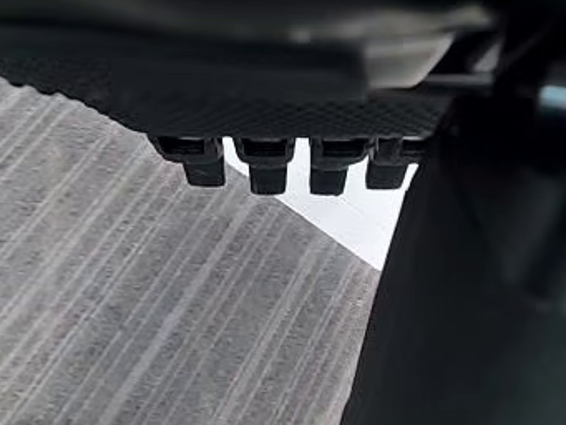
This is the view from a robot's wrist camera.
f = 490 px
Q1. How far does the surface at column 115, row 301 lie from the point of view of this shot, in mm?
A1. 603 mm

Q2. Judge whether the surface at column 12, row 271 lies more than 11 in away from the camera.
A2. Yes

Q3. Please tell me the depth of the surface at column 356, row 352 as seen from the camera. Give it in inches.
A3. 27 in

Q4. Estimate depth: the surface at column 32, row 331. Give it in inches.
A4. 22 in

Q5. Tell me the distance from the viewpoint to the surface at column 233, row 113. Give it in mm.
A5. 71 mm

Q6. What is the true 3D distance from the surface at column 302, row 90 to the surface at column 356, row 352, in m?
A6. 0.67 m

